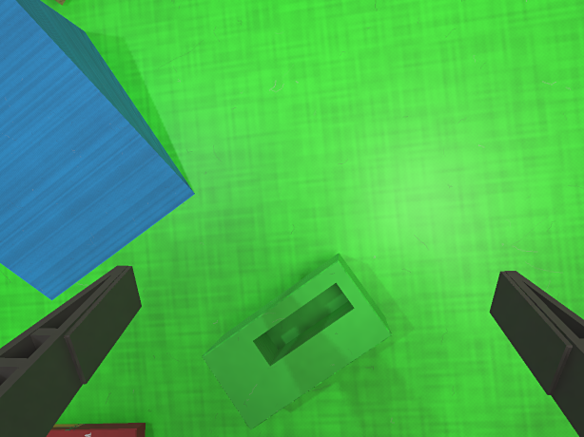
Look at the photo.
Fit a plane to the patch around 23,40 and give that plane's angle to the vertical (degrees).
63 degrees
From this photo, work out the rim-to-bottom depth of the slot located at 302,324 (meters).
0.017 metres
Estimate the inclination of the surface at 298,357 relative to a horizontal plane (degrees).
0 degrees
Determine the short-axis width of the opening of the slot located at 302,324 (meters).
0.013 metres
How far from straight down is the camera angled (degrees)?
9 degrees
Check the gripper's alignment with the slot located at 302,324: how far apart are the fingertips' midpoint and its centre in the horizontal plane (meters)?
0.027 metres
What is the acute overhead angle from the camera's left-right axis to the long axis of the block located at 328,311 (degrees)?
36 degrees
